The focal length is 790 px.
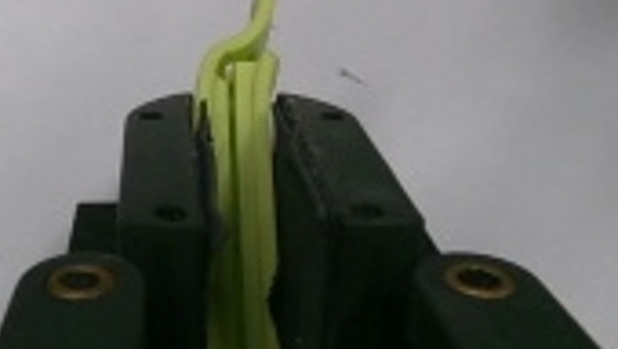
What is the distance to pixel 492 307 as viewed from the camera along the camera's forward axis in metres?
0.07

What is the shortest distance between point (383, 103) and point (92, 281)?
0.09 m

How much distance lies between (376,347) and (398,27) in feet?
0.32

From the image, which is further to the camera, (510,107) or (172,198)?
(510,107)

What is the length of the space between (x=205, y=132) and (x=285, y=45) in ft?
0.23

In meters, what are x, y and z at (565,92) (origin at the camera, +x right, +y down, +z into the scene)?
(0.049, -0.016, 0.164)

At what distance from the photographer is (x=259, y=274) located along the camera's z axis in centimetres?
9.2

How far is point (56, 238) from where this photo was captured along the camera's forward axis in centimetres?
13.2

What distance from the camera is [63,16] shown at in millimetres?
156

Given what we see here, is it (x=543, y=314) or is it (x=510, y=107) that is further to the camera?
(x=510, y=107)

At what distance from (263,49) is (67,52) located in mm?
64

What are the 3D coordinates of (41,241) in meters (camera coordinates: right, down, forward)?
(-0.046, 0.012, 0.131)

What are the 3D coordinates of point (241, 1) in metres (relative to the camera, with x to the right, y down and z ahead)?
(-0.015, -0.036, 0.164)

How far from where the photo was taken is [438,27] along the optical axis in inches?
6.63

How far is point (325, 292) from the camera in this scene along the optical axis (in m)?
0.08

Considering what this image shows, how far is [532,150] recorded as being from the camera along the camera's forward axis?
15.6 centimetres

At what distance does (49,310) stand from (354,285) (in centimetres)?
3.0

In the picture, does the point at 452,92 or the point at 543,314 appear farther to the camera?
the point at 452,92

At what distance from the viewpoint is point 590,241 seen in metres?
0.15

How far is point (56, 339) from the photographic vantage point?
63 mm

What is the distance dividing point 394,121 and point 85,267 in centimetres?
9.2
